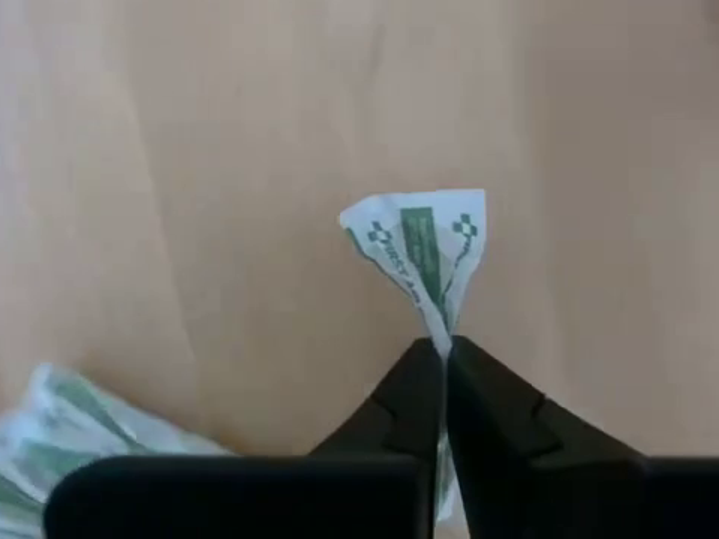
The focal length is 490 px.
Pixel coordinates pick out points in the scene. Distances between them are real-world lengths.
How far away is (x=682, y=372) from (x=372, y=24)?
0.398 feet

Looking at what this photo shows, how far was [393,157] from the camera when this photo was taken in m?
0.120

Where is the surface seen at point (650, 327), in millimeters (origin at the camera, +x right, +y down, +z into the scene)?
(78, 15, 123)

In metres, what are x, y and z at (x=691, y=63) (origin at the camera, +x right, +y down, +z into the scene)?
(0.086, -0.053, 0.119)

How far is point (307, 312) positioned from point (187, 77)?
0.207 feet

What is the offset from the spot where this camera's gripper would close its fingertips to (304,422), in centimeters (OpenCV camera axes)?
(-3.1, 2.0, 1.5)

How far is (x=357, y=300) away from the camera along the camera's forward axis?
122mm

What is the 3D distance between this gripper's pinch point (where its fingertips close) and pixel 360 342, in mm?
22

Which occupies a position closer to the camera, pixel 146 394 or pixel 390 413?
pixel 390 413

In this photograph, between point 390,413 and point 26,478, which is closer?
point 390,413

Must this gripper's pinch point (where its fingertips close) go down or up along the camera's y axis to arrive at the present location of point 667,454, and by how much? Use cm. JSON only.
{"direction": "down", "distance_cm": 3.2}

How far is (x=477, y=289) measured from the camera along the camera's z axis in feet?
0.400

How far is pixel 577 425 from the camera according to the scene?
6.3 centimetres

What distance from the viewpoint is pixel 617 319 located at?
0.123 meters

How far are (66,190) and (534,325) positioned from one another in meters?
0.119

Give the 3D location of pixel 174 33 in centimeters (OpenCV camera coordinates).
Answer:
(-4.4, -5.6, 11.7)

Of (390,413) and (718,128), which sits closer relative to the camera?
(390,413)

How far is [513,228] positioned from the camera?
121 mm

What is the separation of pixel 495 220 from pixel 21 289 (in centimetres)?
11.6

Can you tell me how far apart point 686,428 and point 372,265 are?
9.7 cm

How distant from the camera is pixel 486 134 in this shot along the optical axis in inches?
4.70

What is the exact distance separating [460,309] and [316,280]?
3.7cm

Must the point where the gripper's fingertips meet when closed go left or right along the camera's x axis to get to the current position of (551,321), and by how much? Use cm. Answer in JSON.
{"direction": "right", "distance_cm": 3.2}

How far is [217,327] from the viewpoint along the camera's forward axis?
4.78 inches

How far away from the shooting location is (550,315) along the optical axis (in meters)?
0.123
